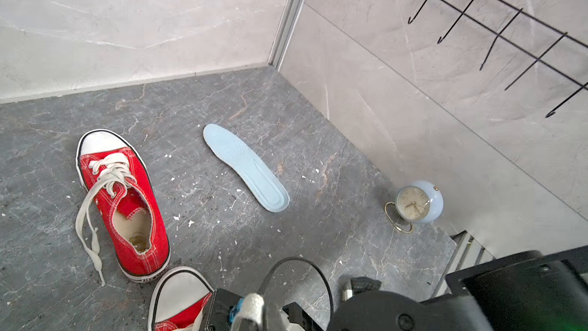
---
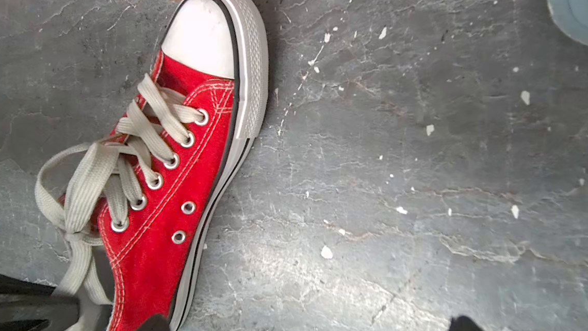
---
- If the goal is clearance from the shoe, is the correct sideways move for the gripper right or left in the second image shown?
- right
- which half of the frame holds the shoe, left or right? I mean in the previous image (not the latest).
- left
